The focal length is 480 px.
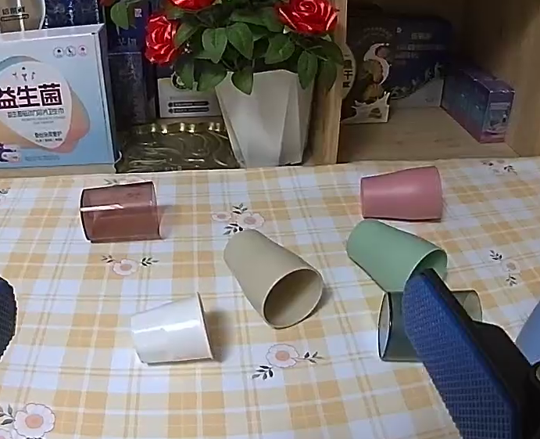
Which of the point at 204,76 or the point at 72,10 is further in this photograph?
the point at 72,10

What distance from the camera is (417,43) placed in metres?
0.949

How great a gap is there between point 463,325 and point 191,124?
2.856 feet

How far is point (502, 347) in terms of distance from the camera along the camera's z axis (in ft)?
0.284

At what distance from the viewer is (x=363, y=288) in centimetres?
53.9

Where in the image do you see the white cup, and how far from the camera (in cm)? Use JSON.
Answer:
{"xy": [171, 329], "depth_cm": 41.3}

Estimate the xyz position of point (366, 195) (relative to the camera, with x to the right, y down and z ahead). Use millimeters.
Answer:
(126, -29, 624)

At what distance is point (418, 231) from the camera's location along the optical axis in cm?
62.7

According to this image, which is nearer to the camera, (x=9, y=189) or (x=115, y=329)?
(x=115, y=329)

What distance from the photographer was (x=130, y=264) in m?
0.555

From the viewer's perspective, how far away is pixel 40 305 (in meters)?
0.485

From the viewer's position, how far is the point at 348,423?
0.394 m

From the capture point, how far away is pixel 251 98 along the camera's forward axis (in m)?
0.691

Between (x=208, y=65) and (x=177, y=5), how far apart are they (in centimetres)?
12.3

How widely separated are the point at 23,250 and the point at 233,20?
40.0cm

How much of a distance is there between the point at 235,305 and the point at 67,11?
0.597 m

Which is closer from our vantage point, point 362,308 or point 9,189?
point 362,308

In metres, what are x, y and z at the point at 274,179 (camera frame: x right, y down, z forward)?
(0.007, -0.060, 0.732)
